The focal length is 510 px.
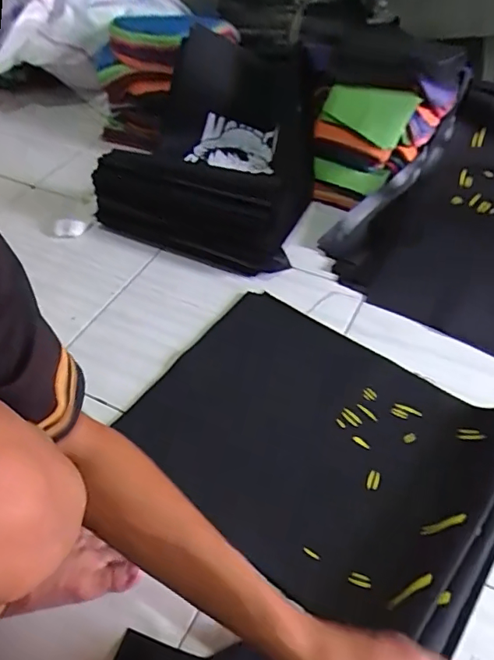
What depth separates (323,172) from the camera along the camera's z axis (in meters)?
1.034

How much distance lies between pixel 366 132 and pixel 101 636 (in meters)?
0.909

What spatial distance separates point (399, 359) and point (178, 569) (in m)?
0.482

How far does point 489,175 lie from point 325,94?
0.338 meters

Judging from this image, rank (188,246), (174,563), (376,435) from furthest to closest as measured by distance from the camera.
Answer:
(188,246) → (376,435) → (174,563)

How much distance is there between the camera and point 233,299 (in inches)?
34.44

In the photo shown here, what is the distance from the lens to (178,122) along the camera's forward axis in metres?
1.095

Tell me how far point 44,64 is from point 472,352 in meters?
1.227

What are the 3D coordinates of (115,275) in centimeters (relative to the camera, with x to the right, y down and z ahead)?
(-23.8, -10.0, 91.8)

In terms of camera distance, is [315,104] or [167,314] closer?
[167,314]

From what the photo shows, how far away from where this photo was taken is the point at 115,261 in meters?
0.940

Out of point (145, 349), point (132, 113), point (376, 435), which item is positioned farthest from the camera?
point (132, 113)

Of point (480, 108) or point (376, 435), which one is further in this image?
point (480, 108)

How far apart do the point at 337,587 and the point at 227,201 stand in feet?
1.915

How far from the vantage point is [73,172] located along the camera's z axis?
1.178 m

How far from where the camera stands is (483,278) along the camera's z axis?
2.907 feet

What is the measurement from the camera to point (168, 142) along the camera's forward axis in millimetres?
1103

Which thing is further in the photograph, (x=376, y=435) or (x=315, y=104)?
(x=315, y=104)

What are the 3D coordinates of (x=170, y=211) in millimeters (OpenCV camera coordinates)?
(-135, -208, 889)

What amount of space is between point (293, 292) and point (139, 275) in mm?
282

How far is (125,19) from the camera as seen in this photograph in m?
1.179

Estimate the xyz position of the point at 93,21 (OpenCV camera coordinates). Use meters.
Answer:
(-0.369, -0.742, 1.217)

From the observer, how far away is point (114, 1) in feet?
3.948
